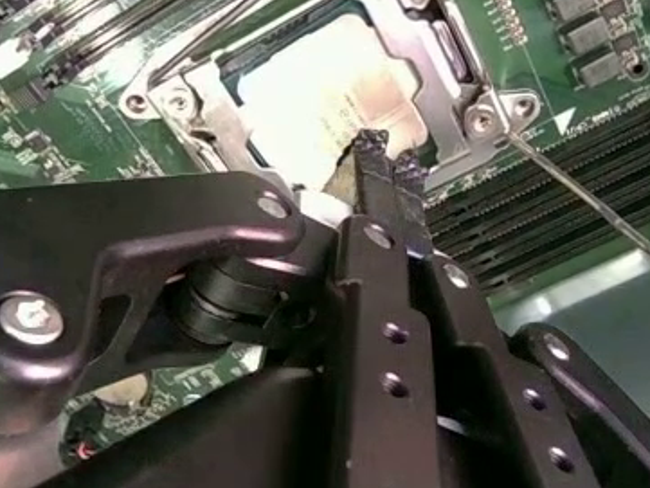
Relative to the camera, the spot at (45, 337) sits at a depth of 69 mm.
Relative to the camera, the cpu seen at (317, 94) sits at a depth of 190 mm.
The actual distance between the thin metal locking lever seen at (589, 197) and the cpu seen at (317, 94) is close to 86 mm.
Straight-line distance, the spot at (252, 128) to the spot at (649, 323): 128 mm.
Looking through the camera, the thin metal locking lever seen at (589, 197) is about 211 mm away.
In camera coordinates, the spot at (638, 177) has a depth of 212 mm.
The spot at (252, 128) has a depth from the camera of 196 mm.
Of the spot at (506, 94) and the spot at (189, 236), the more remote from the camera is the spot at (506, 94).
